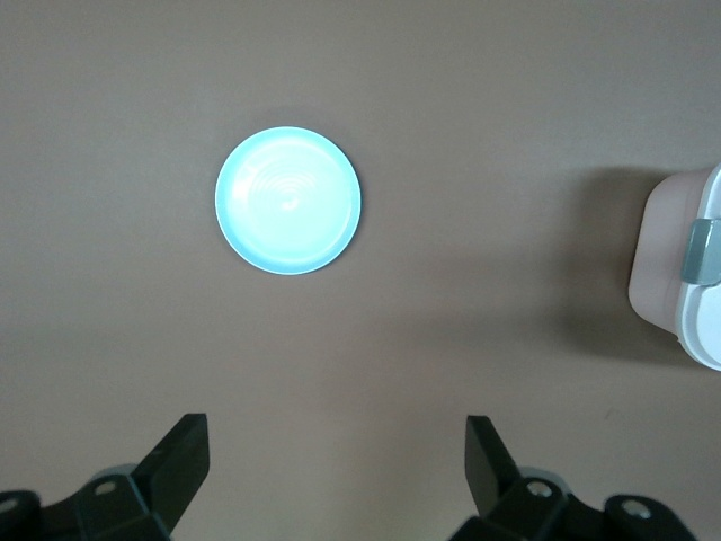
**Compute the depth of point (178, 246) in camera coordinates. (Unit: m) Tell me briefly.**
The depth of point (178, 246) is 0.582 meters.

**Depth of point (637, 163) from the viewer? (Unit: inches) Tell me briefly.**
Measured from the camera, point (637, 163) is 22.2 inches away.

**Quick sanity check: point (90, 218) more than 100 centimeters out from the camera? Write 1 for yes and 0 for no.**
0

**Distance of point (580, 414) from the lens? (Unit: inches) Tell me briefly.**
In camera coordinates, point (580, 414) has a depth of 24.1 inches.

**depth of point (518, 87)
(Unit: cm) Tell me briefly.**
From the lens, point (518, 87) is about 55.2 centimeters away.

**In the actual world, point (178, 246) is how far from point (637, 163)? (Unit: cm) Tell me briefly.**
The estimated distance from point (637, 163) to point (178, 246) is 61.3 centimeters.

